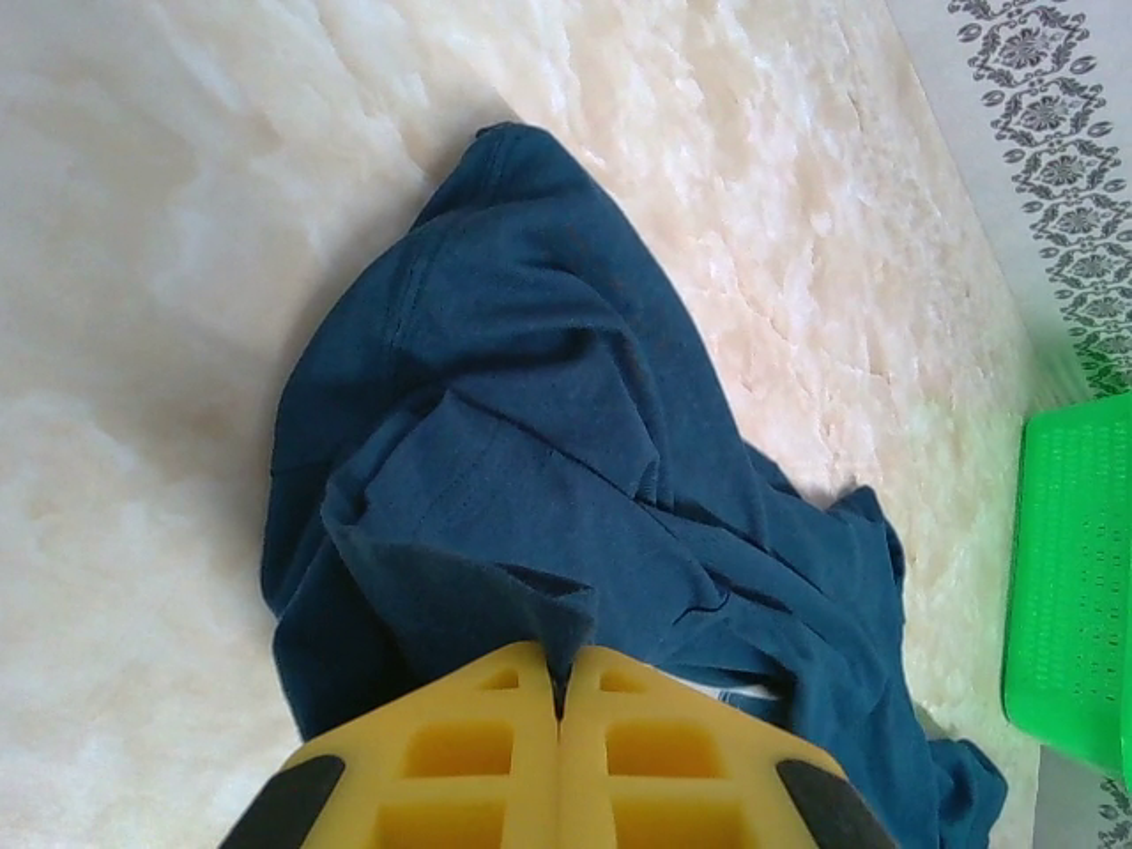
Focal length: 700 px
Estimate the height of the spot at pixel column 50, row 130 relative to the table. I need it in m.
approx. 0.000 m
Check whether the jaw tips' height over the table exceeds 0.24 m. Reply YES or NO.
NO
